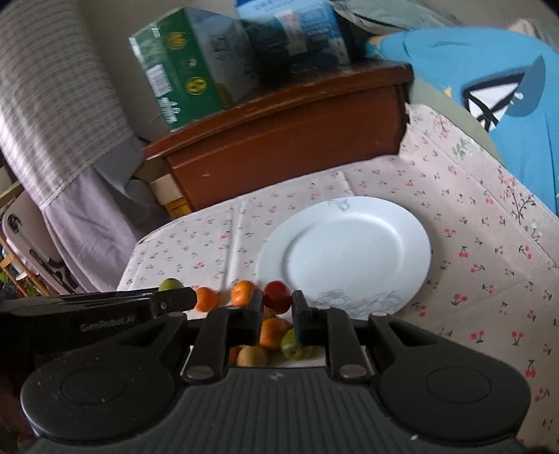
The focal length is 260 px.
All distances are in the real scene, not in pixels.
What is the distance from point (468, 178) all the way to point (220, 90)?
376 millimetres

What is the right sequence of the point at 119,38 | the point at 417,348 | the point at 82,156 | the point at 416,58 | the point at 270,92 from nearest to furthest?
1. the point at 417,348
2. the point at 416,58
3. the point at 270,92
4. the point at 82,156
5. the point at 119,38

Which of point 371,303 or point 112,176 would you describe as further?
point 112,176

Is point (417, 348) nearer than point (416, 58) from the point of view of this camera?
Yes

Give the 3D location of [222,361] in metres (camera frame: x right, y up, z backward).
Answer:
(-0.014, -0.033, -0.061)

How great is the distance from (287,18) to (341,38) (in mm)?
135

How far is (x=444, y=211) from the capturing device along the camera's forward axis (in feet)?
0.954

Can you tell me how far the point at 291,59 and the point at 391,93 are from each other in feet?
0.948

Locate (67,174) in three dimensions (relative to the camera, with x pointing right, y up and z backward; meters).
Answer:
(-0.517, 0.150, -0.476)

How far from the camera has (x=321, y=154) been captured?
1.424 feet

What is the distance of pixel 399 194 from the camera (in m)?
0.348

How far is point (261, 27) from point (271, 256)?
0.549 metres

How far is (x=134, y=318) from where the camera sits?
4.44 inches

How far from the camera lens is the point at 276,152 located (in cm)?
43.4

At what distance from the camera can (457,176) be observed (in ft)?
0.909

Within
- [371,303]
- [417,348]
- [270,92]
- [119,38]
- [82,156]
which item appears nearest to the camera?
[417,348]

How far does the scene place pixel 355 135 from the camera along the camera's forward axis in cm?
40.9

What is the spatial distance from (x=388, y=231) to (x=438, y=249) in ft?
0.217

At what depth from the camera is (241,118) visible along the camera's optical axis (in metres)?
0.379

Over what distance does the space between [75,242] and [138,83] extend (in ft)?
1.713

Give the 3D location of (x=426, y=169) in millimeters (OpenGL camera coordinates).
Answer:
(236, 102, -351)

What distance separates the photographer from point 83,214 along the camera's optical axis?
540mm

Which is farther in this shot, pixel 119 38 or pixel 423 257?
pixel 119 38
